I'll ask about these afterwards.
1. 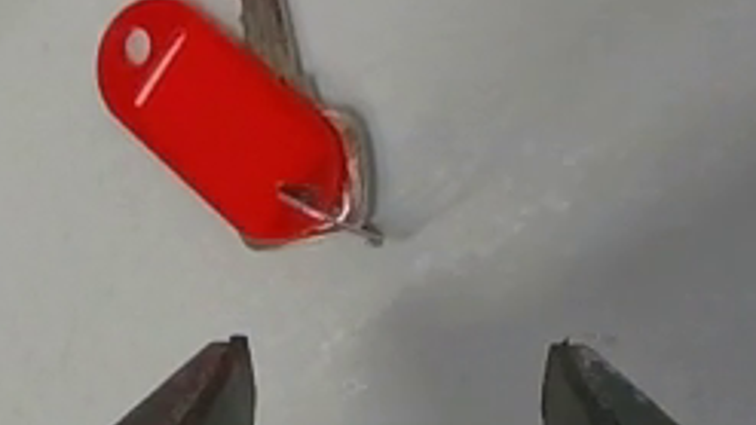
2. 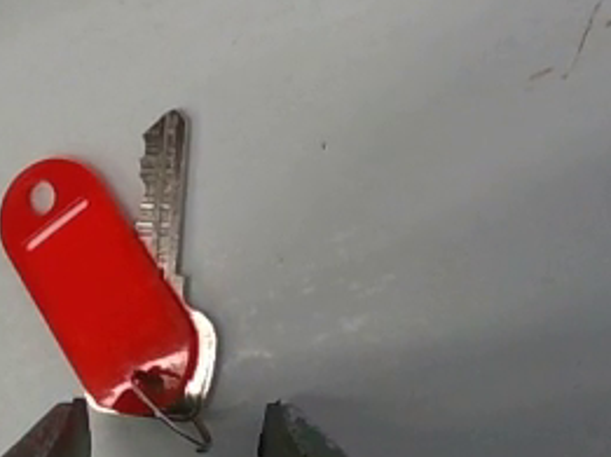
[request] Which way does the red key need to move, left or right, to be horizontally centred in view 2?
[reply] Right
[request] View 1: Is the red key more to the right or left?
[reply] Left
